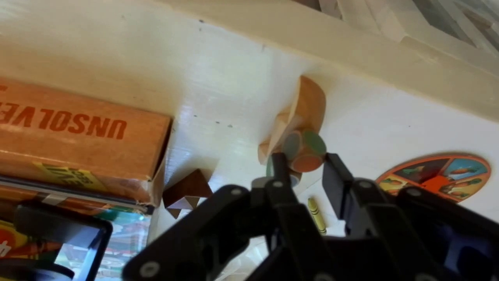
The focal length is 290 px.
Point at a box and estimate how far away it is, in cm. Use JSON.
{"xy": [84, 143], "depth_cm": 16.2}
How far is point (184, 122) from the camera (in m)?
0.202
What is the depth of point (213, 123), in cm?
20.1
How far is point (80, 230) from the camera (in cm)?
18.3
